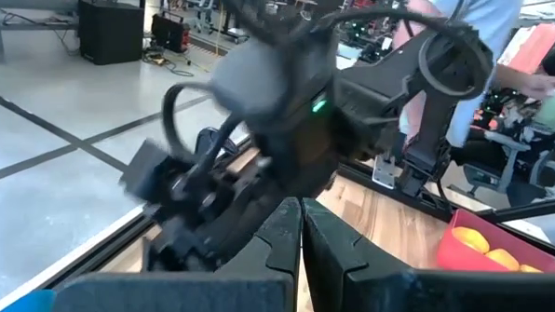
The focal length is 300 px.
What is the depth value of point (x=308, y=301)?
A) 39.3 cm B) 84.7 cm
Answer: A
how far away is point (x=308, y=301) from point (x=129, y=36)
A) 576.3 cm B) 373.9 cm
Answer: B
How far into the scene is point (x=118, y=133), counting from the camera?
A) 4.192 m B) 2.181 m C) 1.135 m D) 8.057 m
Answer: B
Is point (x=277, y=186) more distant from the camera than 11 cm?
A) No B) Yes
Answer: B
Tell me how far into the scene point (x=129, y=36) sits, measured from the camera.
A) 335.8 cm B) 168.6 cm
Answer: A
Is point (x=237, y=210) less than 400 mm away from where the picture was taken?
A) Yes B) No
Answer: A
